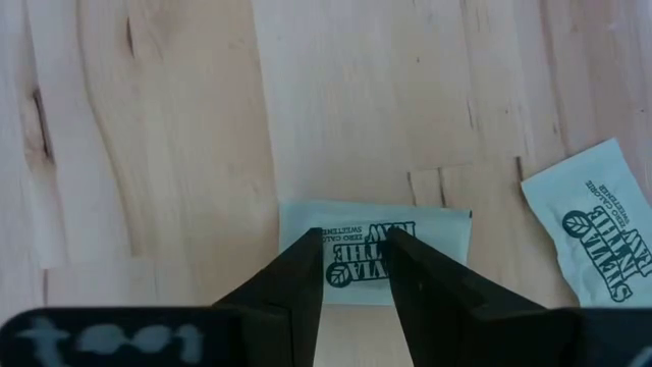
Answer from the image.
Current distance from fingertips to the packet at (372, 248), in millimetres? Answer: 9
